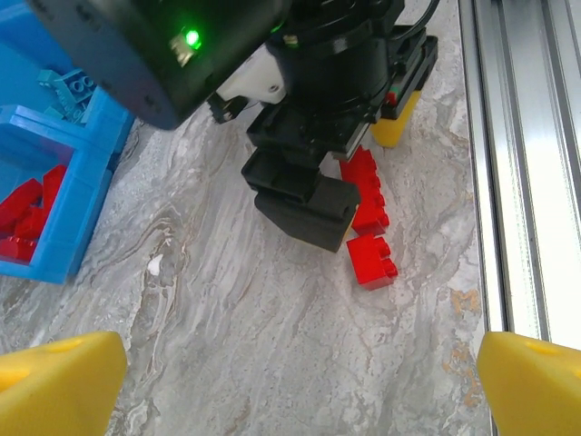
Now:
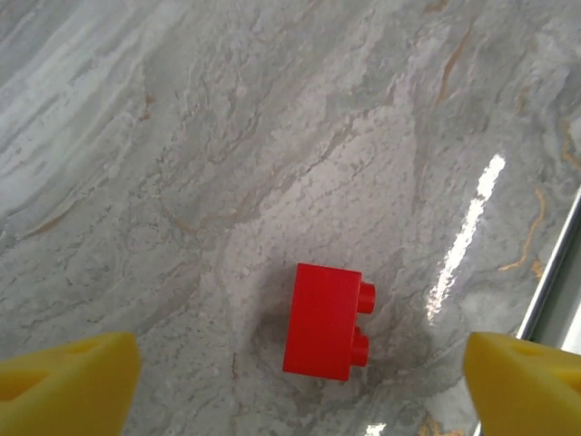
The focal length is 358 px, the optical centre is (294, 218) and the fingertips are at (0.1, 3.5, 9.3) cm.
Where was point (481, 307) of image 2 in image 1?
[451, 227]
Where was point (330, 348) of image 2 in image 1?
[373, 266]
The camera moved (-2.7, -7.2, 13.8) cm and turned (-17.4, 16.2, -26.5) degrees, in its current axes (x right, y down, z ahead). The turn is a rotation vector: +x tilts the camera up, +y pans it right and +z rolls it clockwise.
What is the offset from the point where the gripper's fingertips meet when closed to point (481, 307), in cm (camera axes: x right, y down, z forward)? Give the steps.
Same point in image 1: (451, 227)
Lens distortion: small
Corrected for the turn = (451, 227) rotated by (17.4, -16.2, 26.5) degrees = (350, 166)
Shift in y = 166 - 307 = -141 px
Pixels from centre = 166 - 218 = -52 px
Depth = (focal length · move down - pixels from centre · move ahead) / shift = (358 · (-7.2) - (-52) · 13.8) / (-141) = (-2577.6 - (-717.6)) / (-141) = -1860 / (-141) = 13.2 cm
Right of the camera = (x - centre x) · depth / focal length = (481 - 294) · 13.2 / 358 = 6.9 cm
Down from the camera = (y - centre y) · depth / focal length = (307 - 218) · 13.2 / 358 = 3.3 cm
From the fingertips = (right, down, depth) - fingertips = (6.9, 3.3, 13.2) - (0.1, 3.5, 9.3) = (6.8, -0.2, 3.9) cm
Between the fingers? no
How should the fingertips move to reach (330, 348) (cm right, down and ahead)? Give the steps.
Same point in image 1: (373, 266)
Lens distortion: small
Corrected for the turn = (373, 266) rotated by (17.4, -16.2, 26.5) degrees = (269, 166)
Shift in y = 166 - 348 = -182 px
Pixels from centre = 166 - 218 = -52 px
Depth = (focal length · move down - pixels from centre · move ahead) / shift = (358 · (-7.2) - (-52) · 13.8) / (-182) = (-2577.6 - (-717.6)) / (-182) = -1860 / (-182) = 10.2 cm
Right of the camera = (x - centre x) · depth / focal length = (330 - 294) · 10.2 / 358 = 1.0 cm
Down from the camera = (y - centre y) · depth / focal length = (348 - 218) · 10.2 / 358 = 3.7 cm
From the fingertips = (right, down, depth) - fingertips = (1.0, 3.7, 10.2) - (0.1, 3.5, 9.3) = (0.9, 0.2, 0.9) cm
Between the fingers? maybe
